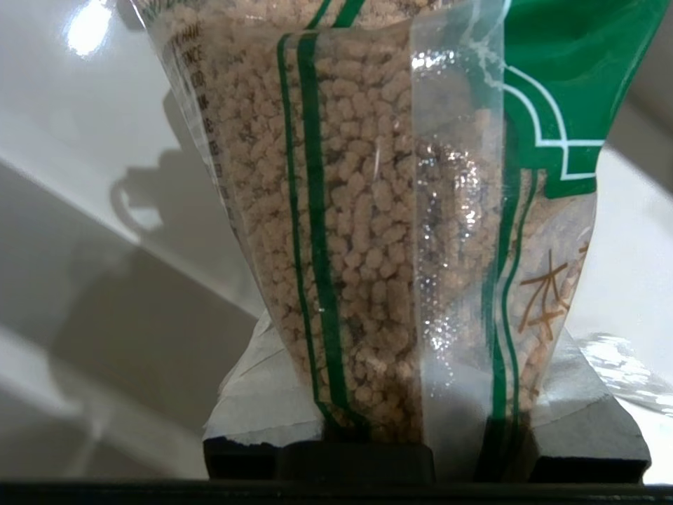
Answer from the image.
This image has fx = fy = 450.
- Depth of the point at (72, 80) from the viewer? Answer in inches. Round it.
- Somewhere near 12 in.
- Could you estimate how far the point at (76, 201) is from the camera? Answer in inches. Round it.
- The depth is 12 in.
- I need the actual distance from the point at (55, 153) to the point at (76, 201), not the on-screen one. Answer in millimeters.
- I get 32 mm.
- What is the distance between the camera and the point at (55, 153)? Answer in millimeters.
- Close to 299 mm.
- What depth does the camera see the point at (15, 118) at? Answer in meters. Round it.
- The camera is 0.30 m from the point at (15, 118).
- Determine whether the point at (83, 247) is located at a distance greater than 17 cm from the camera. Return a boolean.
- true
